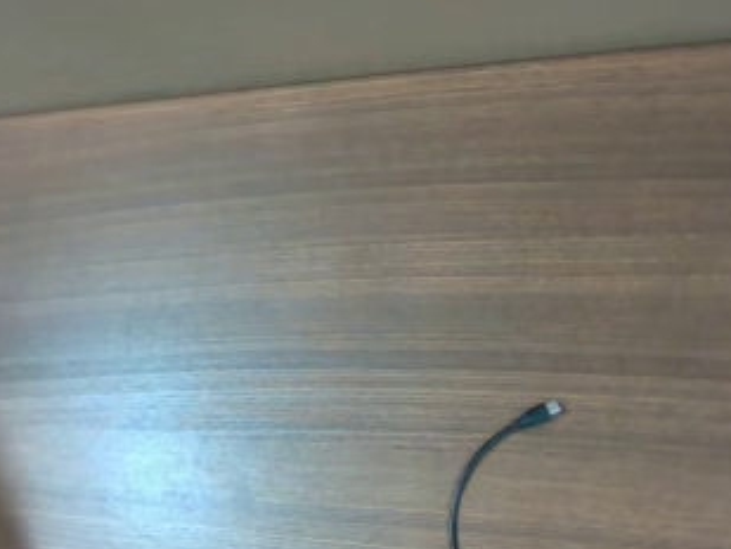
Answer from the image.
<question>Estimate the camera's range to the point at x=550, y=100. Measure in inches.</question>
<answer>about 21.9 in</answer>
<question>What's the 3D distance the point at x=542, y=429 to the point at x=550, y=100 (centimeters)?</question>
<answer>about 23.4 cm</answer>
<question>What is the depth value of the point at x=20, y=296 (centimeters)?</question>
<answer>about 61.4 cm</answer>
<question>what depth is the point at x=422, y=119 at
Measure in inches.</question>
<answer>about 22.7 in</answer>
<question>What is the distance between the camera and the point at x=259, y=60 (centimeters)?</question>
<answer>about 60.1 cm</answer>
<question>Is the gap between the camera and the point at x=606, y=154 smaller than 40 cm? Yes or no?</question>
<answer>no</answer>
